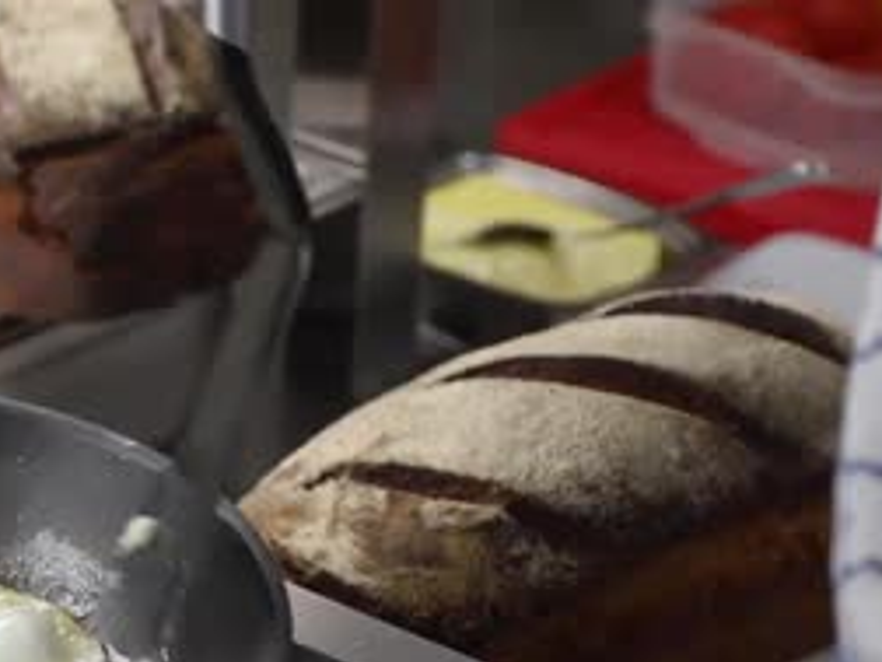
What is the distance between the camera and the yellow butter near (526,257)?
1.33 meters.
